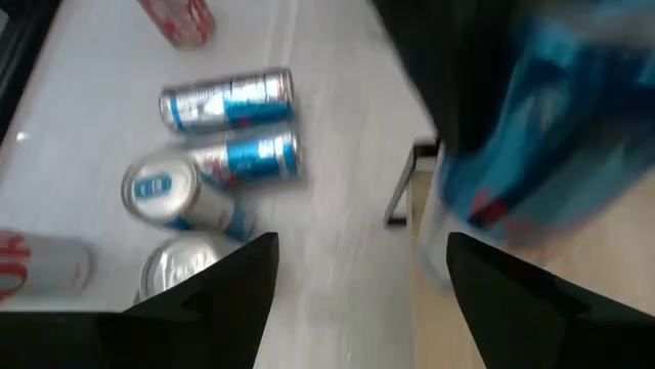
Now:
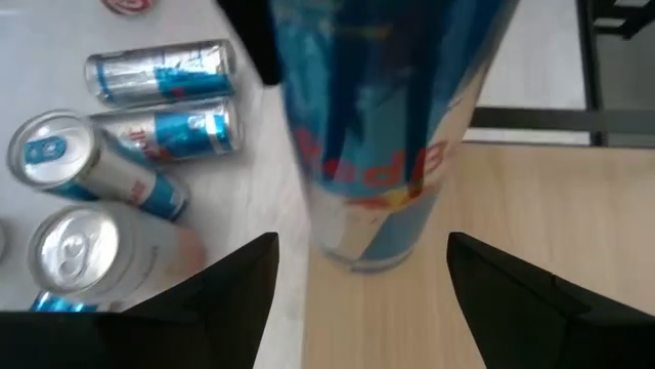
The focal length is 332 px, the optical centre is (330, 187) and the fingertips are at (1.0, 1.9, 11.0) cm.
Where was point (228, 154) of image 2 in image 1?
[293, 178]
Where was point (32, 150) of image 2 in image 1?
[141, 187]
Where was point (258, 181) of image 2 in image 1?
[320, 203]
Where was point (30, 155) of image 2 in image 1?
[139, 191]
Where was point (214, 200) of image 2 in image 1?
[279, 222]
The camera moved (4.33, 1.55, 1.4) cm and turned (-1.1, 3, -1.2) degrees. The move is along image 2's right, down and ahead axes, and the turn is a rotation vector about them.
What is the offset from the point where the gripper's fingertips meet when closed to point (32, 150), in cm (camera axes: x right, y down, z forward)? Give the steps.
Match in image 1: (141, 187)
Lens distortion: small
Without the rotation = (141, 187) rotated by (1.1, -3, 1.2) degrees = (117, 176)
Parallax in x = 117 - 32 = 85 px
Pixels from centre = 117 - 330 = -213 px
Depth = (focal length * move right - pixels from centre * move ahead) / parallax = (332 * 4.33 - (-213) * 1.4) / 85 = (1437.56 - (-298.2)) / 85 = 1735.76 / 85 = 20.4 cm
Right of the camera ~ -18.6 cm
Down from the camera ~ -2.4 cm
Offset = (right, down, depth) - fingertips = (-18.6, -2.4, 20.4) - (1.0, 1.9, 11.0) = (-19.6, -4.3, 9.4) cm
Would closing now pinch that exact spot? no
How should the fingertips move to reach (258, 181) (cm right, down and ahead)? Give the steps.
Match in image 1: (320, 203)
Lens distortion: small
Without the rotation = (320, 203) rotated by (1.1, -3, 1.2) degrees = (302, 196)
Parallax in x = 302 - 258 = 44 px
Pixels from centre = 302 - 330 = -28 px
Depth = (focal length * move right - pixels from centre * move ahead) / parallax = (332 * 4.33 - (-28) * 1.4) / 44 = (1437.56 - (-39.2)) / 44 = 1476.76 / 44 = 33.6 cm
Right of the camera = (x - centre x) * depth / focal length = (258 - 330) * 33.6 / 332 = -7.3 cm
Down from the camera = (y - centre y) * depth / focal length = (181 - 187) * 33.6 / 332 = -0.6 cm
Offset = (right, down, depth) - fingertips = (-7.3, -0.6, 33.6) - (1.0, 1.9, 11.0) = (-8.3, -2.5, 22.6) cm
Would closing now pinch that exact spot? no
